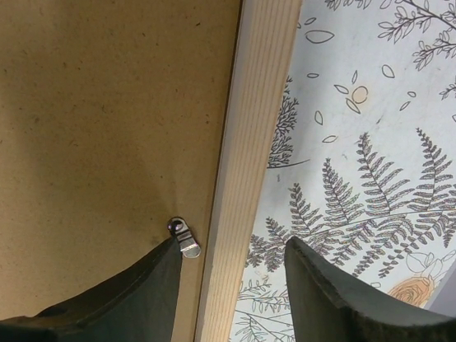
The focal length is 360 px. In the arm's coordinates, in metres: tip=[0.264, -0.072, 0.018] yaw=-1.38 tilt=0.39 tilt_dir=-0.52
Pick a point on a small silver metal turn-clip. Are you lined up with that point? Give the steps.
Small silver metal turn-clip: pixel (183, 236)
Spot straight below the gripper: (231, 243)
Offset right in the picture ≈ -0.019 m
Offset up in the picture ≈ 0.005 m
Picture right, in the arm's axes = (cos(yaw), sin(yaw)) = (cos(-1.38), sin(-1.38)) = (0.190, -0.982)
Picture up, in the arm's axes = (-sin(yaw), cos(yaw)) = (0.982, 0.190)
Move = offset right * picture right + offset up * picture up = -0.019 * (0.190, -0.982) + 0.005 * (0.982, 0.190) = (0.001, 0.020) m
New position = tip + move = (0.264, -0.072) + (0.001, 0.020) = (0.265, -0.052) m
Distance to move = sqrt(0.001^2 + 0.020^2) = 0.02002 m
Lined up (within 0.02 m)? 0.02002 >= 0.02, so no
